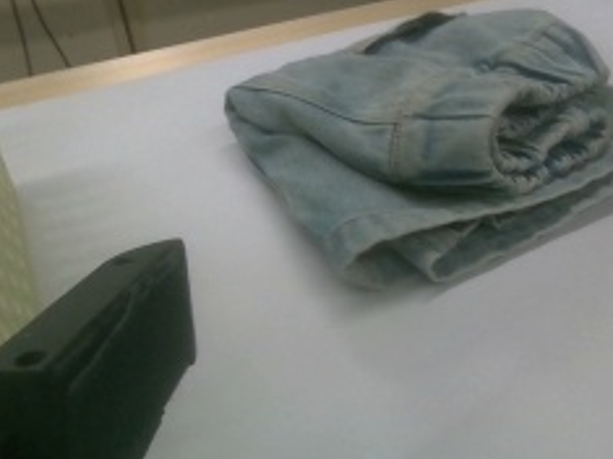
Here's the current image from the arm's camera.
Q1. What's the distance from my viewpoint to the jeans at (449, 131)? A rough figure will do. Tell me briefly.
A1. Depth: 226 mm.

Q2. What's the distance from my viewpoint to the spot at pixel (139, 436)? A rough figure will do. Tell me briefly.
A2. Depth: 79 mm.

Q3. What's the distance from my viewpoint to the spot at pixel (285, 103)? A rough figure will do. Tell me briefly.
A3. Depth: 278 mm.

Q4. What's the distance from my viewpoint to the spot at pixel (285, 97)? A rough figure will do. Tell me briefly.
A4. Depth: 279 mm.

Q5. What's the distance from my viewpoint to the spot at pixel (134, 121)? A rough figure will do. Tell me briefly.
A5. Depth: 352 mm.

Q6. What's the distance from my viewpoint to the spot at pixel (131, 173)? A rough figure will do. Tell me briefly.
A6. Depth: 308 mm.

